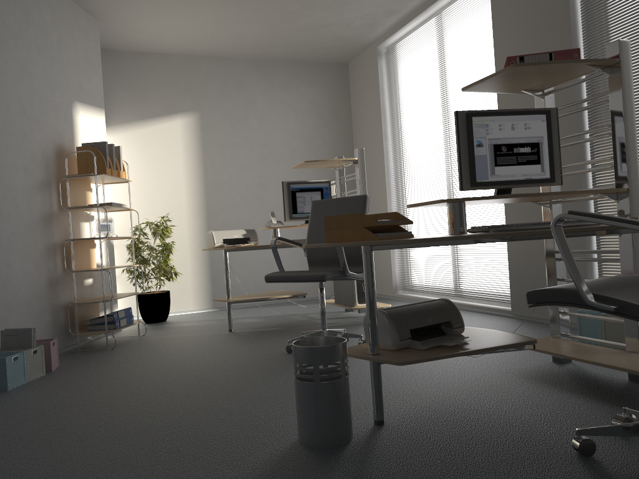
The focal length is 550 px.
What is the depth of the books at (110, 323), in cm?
462.2
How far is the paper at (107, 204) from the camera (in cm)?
472.8
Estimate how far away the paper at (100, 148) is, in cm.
458.9
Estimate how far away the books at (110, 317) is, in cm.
462.3
